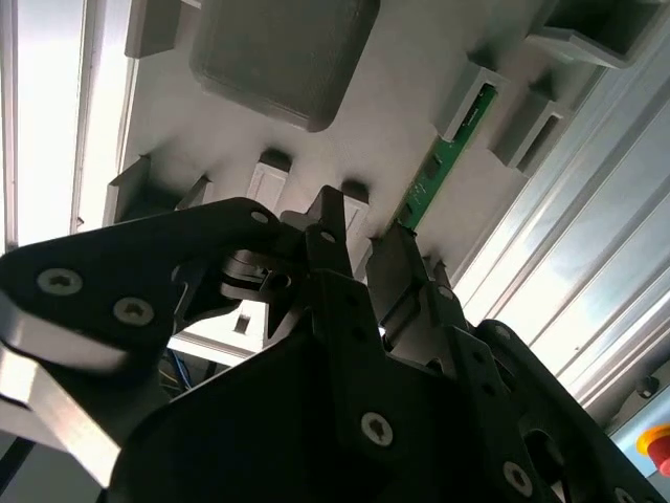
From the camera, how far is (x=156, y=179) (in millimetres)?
235

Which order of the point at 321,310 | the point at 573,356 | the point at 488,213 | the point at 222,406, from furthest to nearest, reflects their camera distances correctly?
the point at 573,356, the point at 488,213, the point at 321,310, the point at 222,406

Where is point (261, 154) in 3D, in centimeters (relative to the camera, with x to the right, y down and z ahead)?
(-3.9, -5.1, 22.5)

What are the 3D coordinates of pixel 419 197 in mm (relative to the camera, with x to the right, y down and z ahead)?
(45, -27, 220)

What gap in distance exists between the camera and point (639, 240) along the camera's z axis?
0.834 ft

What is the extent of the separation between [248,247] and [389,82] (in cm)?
13.9

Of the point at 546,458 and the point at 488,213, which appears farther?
the point at 488,213

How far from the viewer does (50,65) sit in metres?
0.211

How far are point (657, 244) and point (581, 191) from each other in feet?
0.225

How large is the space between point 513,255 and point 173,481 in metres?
0.250

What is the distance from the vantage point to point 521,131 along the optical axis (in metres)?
0.199

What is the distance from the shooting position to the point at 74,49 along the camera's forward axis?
20.7cm

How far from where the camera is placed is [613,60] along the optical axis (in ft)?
0.534

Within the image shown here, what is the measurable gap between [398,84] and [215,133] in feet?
0.323

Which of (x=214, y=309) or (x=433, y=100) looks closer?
(x=214, y=309)

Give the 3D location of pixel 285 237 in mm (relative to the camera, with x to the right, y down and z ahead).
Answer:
(-13, -3, 116)

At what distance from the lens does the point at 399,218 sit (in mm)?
238

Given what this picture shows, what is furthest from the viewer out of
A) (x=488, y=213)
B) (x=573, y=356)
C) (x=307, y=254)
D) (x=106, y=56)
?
(x=573, y=356)

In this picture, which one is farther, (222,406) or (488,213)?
(488,213)

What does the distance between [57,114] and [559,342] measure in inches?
14.00

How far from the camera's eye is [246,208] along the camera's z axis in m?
0.115

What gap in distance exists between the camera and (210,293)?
10.3cm

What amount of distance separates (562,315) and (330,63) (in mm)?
280
